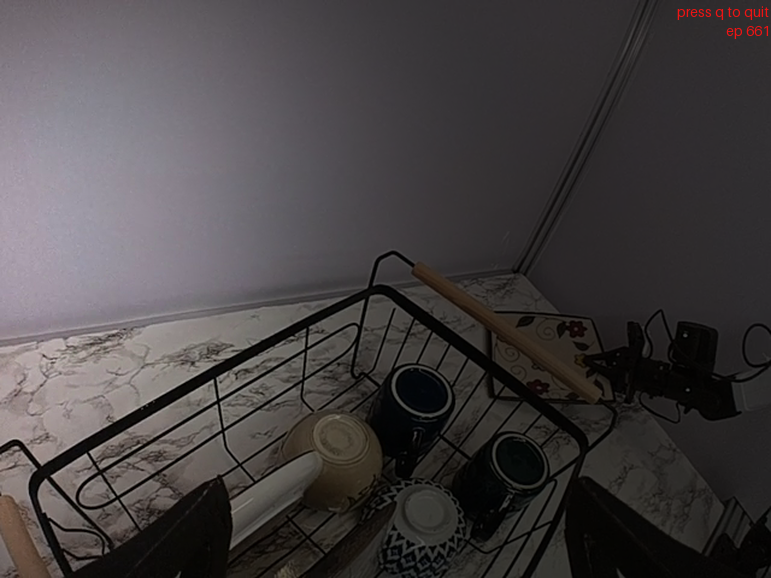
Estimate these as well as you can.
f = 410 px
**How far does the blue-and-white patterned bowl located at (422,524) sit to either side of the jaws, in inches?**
right: 1.0

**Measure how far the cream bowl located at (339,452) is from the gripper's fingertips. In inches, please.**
12.0

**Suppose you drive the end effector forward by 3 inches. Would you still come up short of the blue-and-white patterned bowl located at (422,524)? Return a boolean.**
true

